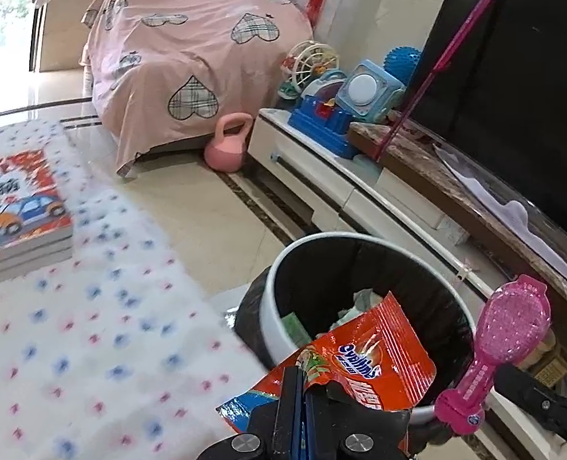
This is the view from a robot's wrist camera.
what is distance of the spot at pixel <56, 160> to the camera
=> 0.389 m.
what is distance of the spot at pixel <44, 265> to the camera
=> 0.257 m.
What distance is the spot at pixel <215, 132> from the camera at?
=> 1.433 m.
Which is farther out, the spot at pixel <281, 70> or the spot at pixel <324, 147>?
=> The spot at pixel <281, 70>.
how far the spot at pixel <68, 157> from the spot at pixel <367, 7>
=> 1.454 m.
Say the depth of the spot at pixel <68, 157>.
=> 0.402 m.
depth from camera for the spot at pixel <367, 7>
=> 1.331 m.
